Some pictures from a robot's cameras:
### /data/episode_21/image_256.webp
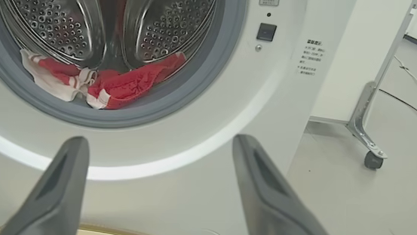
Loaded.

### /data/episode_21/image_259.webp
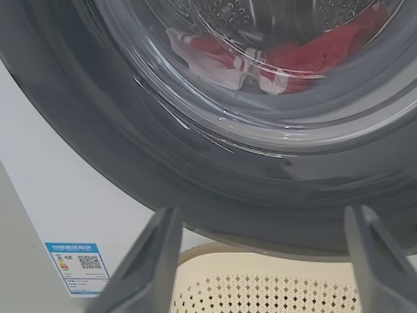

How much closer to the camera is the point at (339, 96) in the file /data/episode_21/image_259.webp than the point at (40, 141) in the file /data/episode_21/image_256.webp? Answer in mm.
79 millimeters
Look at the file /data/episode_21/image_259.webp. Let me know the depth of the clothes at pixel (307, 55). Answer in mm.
380 millimeters
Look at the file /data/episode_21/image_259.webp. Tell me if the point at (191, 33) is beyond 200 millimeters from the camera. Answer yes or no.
yes
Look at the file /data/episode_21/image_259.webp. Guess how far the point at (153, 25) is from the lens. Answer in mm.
365 millimeters
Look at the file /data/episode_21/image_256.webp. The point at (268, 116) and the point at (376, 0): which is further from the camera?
the point at (376, 0)
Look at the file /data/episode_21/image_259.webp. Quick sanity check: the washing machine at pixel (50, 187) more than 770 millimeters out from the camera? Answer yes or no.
no
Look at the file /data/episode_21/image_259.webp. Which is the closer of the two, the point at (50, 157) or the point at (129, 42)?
the point at (129, 42)
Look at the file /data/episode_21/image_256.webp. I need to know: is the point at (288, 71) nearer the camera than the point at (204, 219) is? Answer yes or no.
yes
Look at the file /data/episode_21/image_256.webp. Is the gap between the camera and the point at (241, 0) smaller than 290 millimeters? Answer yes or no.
no
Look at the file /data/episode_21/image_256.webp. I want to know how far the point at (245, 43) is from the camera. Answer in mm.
446 millimeters
